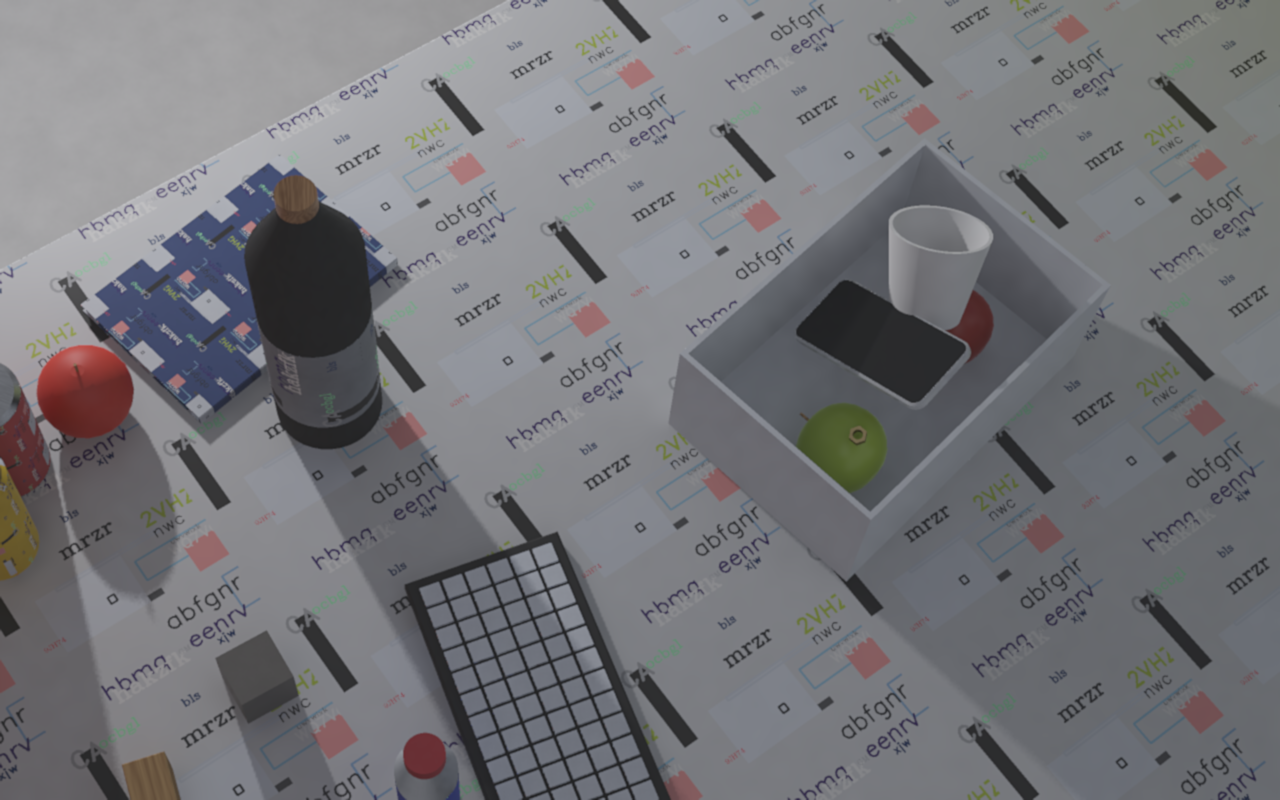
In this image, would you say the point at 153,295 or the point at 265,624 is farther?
the point at 153,295

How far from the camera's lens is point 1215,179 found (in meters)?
1.805

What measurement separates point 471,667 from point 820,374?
1.303 feet

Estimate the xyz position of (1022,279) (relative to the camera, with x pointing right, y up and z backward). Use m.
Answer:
(0.326, 0.103, -1.678)

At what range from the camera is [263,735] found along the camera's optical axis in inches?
59.18

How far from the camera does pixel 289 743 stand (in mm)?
1502

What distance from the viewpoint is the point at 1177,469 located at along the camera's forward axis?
65.40 inches

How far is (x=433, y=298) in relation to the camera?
5.556ft

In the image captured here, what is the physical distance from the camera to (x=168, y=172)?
106.56 inches

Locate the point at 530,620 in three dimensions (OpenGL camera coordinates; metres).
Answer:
(-0.086, -0.173, -1.546)

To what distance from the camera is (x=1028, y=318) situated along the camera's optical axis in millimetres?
1709

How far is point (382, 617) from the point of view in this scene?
1554 mm

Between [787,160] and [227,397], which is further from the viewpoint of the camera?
[787,160]

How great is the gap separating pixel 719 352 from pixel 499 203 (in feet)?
0.883

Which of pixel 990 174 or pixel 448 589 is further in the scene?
pixel 990 174

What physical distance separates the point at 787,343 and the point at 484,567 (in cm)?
33.5

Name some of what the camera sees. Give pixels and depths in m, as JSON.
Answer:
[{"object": "block", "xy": [257, 676], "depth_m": 1.480}, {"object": "phone", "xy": [882, 344], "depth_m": 1.586}]

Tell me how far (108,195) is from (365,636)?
4.363 feet
